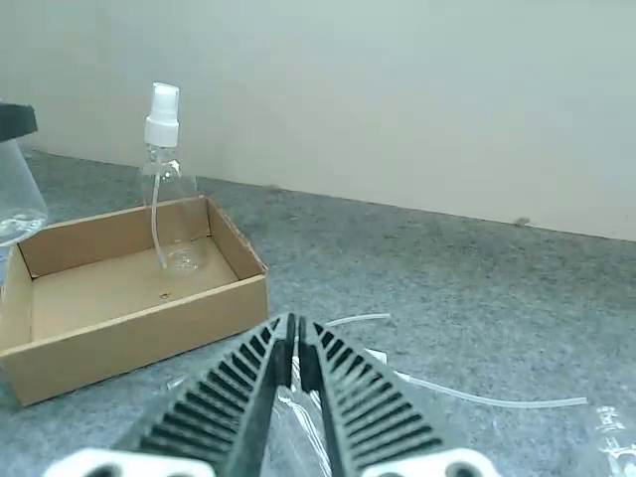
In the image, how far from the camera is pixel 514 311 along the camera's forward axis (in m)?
0.33

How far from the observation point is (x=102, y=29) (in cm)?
51.2

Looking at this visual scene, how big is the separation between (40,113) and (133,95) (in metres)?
0.17

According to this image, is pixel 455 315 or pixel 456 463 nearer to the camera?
pixel 456 463

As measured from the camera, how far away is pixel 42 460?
229 millimetres

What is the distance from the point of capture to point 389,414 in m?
0.09

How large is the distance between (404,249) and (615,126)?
201 mm

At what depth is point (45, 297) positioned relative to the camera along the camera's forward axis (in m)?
0.34

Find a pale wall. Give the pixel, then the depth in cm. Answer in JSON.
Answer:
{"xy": [397, 89], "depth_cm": 42.5}

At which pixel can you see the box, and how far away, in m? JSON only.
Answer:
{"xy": [138, 298], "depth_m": 0.343}

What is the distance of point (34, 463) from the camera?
0.745 ft

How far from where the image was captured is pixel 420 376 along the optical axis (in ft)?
0.90

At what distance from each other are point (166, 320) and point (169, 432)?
0.20 m

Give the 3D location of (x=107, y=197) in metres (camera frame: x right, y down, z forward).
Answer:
(-0.250, -0.047, 0.506)

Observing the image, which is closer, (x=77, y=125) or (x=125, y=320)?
(x=125, y=320)

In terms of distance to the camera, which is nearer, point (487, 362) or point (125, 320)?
point (125, 320)

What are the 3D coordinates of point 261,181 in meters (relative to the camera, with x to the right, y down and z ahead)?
(-0.080, -0.068, 0.529)

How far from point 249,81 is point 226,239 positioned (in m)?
0.20

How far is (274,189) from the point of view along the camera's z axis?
20.46 inches
